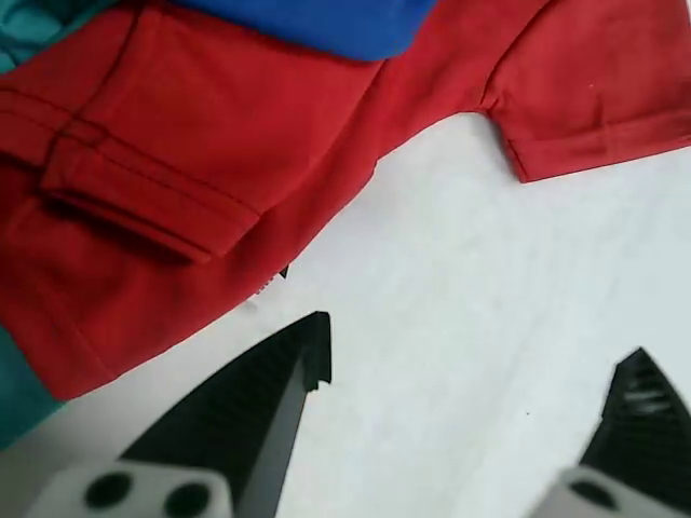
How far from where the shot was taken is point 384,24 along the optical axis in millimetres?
174

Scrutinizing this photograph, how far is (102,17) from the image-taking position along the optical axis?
15.9cm

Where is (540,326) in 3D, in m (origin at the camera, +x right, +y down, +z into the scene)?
(0.086, 0.032, 0.211)

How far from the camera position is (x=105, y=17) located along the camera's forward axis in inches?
6.25

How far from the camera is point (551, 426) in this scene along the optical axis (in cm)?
21.2

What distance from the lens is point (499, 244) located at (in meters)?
0.206

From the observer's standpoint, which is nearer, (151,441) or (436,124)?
(151,441)

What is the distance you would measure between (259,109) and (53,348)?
103 millimetres

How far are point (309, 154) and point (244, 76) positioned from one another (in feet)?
0.112

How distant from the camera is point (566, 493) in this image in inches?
2.80

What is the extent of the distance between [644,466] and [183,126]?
150 mm

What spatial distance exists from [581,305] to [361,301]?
0.326 ft

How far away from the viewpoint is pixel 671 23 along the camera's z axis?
0.711 feet

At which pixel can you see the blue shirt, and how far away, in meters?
[314, 16], 0.167 meters

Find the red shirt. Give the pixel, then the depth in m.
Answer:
[217, 141], 0.164 m

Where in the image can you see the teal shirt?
(13, 394)

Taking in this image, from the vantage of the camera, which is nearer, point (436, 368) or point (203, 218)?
point (203, 218)

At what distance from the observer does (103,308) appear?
159 mm

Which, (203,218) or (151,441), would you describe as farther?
(203,218)

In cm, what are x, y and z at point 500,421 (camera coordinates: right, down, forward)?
(6.8, 7.2, 20.7)
